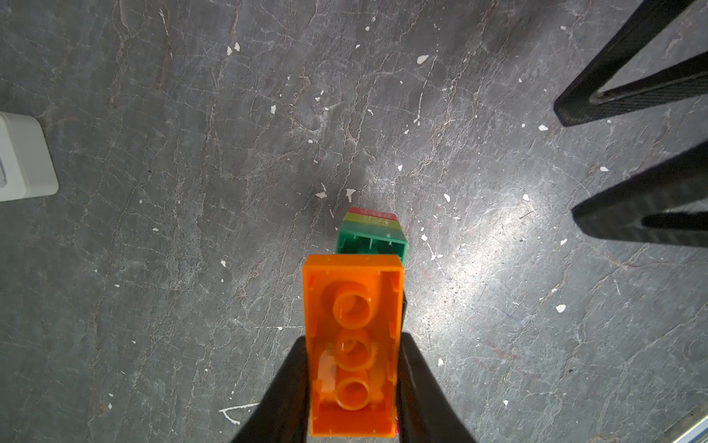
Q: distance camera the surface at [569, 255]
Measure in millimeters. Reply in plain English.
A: The depth of the surface at [569, 255] is 205 millimeters.
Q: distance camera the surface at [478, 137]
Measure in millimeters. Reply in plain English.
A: The depth of the surface at [478, 137] is 195 millimeters.
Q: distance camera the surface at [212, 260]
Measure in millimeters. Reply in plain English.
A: The depth of the surface at [212, 260] is 230 millimeters.
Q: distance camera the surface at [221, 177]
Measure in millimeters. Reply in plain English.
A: The depth of the surface at [221, 177] is 217 millimeters.
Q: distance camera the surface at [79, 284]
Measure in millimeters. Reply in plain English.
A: The depth of the surface at [79, 284] is 246 millimeters.
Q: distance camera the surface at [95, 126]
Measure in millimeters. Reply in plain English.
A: The depth of the surface at [95, 126] is 217 millimeters.
